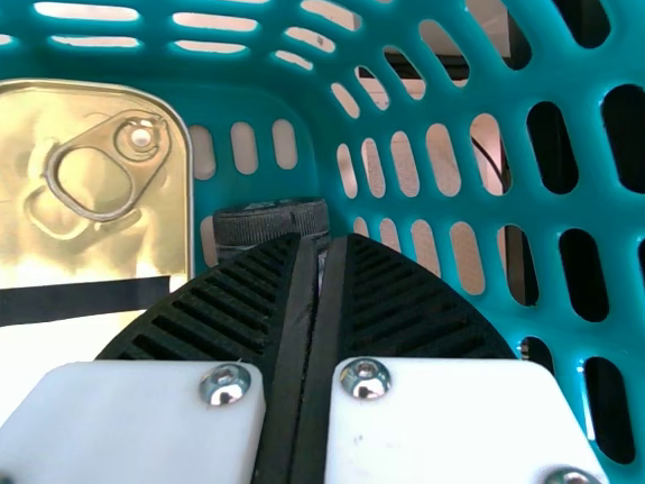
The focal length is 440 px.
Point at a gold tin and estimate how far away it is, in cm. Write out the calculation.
Location: (107, 169)
Opposite edges: (92, 84), (92, 280)
Size in the image = 280 - 84 = 196 px
Actual size ≈ 5.0 cm
Depth = focal length · actual size / size in the image = 440 · 5.0 / 196 = 11.2 cm
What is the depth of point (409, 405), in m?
0.064
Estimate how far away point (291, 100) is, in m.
0.181
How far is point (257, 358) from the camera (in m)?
0.079
